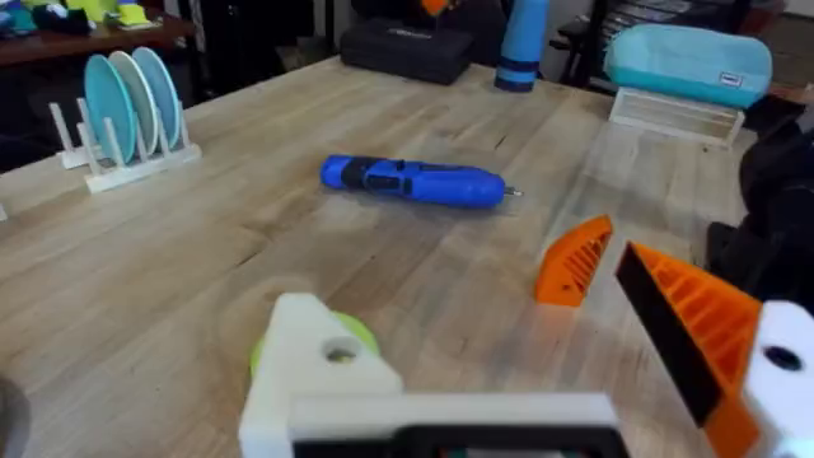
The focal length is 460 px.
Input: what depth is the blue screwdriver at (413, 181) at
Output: The blue screwdriver at (413, 181) sits about 500 mm away.
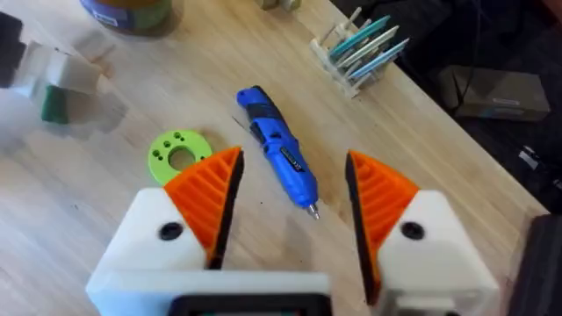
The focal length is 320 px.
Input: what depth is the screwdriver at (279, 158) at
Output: The screwdriver at (279, 158) sits about 469 mm away.
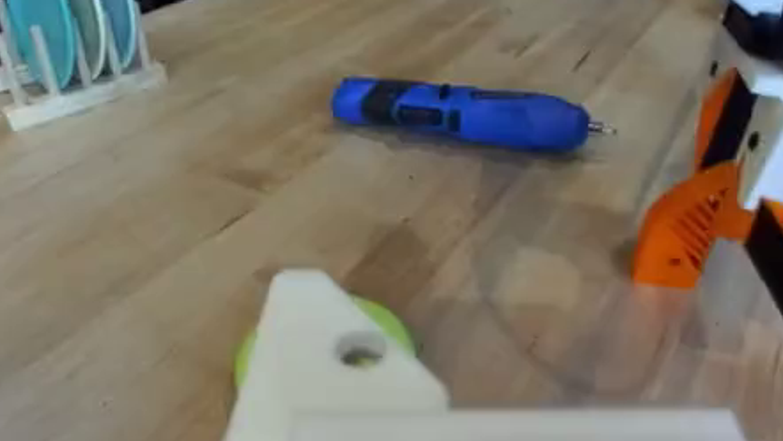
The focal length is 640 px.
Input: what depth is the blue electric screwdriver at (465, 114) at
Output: The blue electric screwdriver at (465, 114) sits about 500 mm away.
